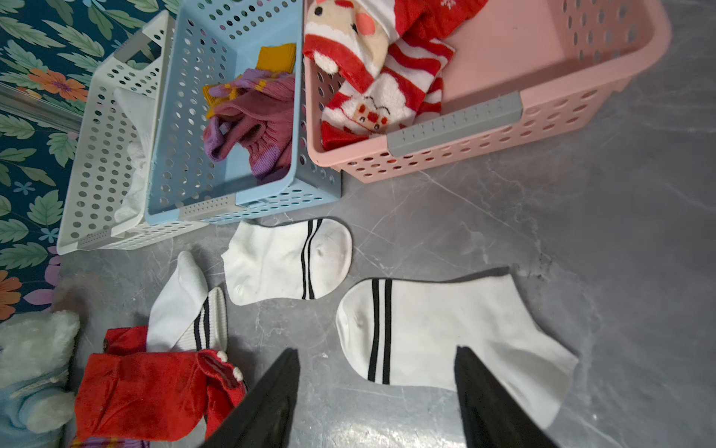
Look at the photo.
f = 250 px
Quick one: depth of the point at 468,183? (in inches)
8.8 inches

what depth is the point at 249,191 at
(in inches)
8.3 inches

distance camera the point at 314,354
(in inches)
9.9 inches

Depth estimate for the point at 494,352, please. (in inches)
7.4 inches

